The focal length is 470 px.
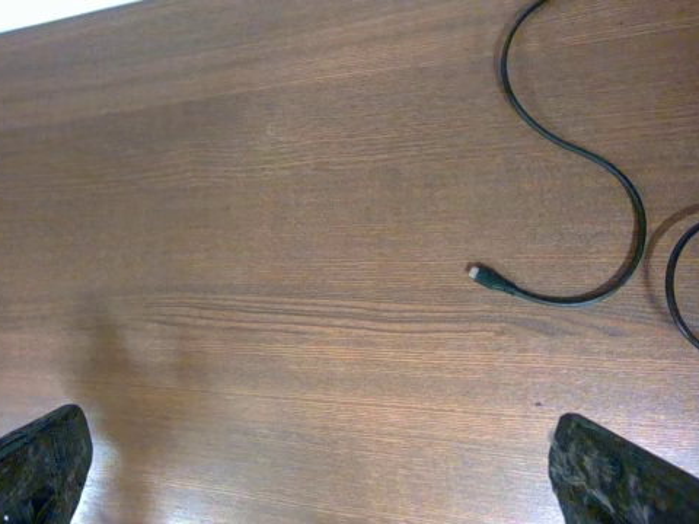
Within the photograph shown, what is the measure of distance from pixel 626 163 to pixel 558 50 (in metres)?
0.130

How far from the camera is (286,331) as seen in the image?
497mm

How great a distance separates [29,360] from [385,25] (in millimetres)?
585

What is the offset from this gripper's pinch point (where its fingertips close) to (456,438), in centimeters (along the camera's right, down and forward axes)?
(10.4, 13.0, 35.1)

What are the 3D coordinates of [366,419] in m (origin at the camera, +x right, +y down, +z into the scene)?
(0.016, 0.155, 0.466)

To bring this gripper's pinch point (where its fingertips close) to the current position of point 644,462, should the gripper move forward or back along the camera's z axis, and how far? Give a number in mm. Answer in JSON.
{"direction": "back", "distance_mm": 21}

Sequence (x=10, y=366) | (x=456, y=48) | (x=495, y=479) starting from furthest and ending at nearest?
(x=10, y=366), (x=456, y=48), (x=495, y=479)

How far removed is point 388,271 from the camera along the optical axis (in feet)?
1.574

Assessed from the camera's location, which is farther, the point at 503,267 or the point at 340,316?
the point at 340,316

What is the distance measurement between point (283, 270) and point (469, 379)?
0.217 m

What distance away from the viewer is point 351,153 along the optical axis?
0.506m

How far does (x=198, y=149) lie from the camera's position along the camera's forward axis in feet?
1.809

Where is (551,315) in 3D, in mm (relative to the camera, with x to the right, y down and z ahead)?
(183, 49, 440)

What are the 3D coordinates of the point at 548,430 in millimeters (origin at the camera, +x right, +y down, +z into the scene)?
(177, 150, 429)

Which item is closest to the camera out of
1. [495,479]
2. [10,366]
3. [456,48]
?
[495,479]

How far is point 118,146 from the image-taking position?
1.903 ft

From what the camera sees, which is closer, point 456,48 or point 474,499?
point 474,499

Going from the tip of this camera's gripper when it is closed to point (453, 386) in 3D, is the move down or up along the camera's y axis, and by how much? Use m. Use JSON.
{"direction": "down", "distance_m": 0.083}

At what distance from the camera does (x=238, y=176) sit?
0.534 meters

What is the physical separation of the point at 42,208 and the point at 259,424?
1.327 ft

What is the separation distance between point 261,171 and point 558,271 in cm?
32.3

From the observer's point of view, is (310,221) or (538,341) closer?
(538,341)

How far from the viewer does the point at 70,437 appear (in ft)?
0.279

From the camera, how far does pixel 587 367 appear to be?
16.85 inches

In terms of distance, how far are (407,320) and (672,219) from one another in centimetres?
25.0

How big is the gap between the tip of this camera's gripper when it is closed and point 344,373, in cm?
39.0

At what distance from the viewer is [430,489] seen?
1.459 feet
